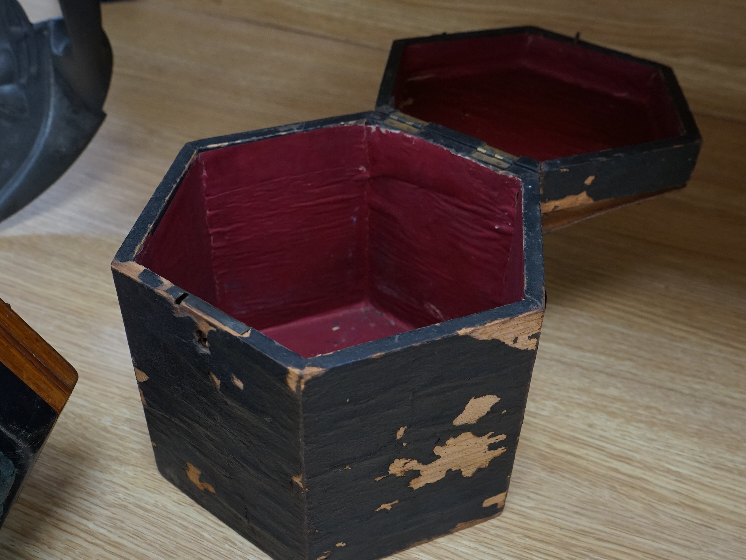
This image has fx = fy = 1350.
Query: Work out how far the box lid at (551, 113) is from the camera's viewpoint.
Result: Approximately 31.5in.
